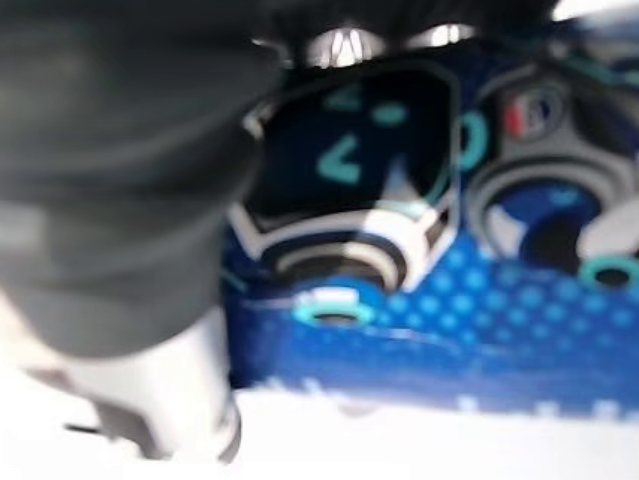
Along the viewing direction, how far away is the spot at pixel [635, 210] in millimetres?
Around 63mm.

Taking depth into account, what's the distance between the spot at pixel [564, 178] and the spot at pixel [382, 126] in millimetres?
Around 27mm.

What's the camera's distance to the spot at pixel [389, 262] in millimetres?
Around 72mm.

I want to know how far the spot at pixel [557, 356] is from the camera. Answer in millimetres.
Around 64mm.

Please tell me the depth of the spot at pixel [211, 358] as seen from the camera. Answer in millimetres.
Around 76mm.

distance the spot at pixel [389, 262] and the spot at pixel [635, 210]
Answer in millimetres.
Around 33mm.

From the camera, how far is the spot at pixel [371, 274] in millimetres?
Around 73mm.

